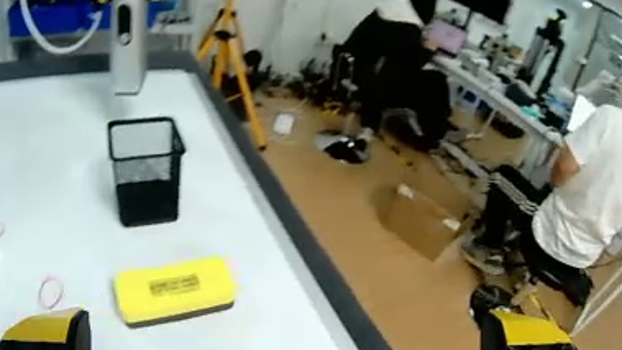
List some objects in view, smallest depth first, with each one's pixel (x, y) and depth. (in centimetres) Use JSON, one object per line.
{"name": "yellow whiteboard eraser", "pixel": [199, 286], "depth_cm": 29.5}
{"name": "black mesh pen holder", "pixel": [145, 153], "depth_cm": 37.4}
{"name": "white desk", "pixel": [542, 138], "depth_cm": 131.2}
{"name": "cardboard box", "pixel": [429, 211], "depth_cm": 146.5}
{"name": "laptop", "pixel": [450, 40], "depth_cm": 188.7}

